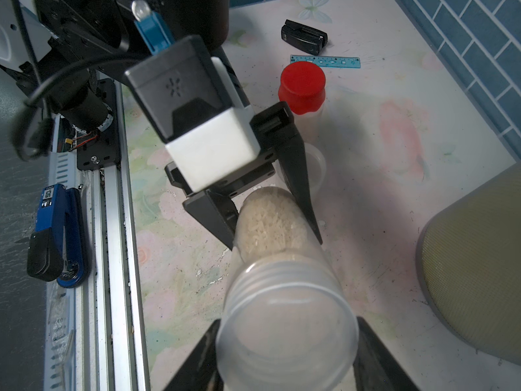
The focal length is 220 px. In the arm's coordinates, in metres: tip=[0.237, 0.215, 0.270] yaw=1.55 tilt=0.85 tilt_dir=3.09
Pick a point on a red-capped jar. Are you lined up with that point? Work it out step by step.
Red-capped jar: pixel (302, 86)
Going straight down, the gripper lands at: (275, 307)
Offset right in the picture ~ 0.030 m
Offset up in the picture ~ 0.277 m
Picture right, in the arm's axes = (cos(yaw), sin(yaw)) = (cos(1.55), sin(1.55)) = (0.021, 1.000)
Picture up, in the arm's axes = (-sin(yaw), cos(yaw)) = (-1.000, 0.021)
Move = offset right * picture right + offset up * picture up = 0.030 * (0.021, 1.000) + 0.277 * (-1.000, 0.021) = (-0.276, 0.036) m
New position = tip + move = (0.237, 0.215) + (-0.276, 0.036) = (-0.039, 0.251) m
Length of the move = sqrt((-0.276)**2 + 0.036**2) = 0.278 m
Lined up (within 0.02 m)? 0.278 >= 0.02, so no
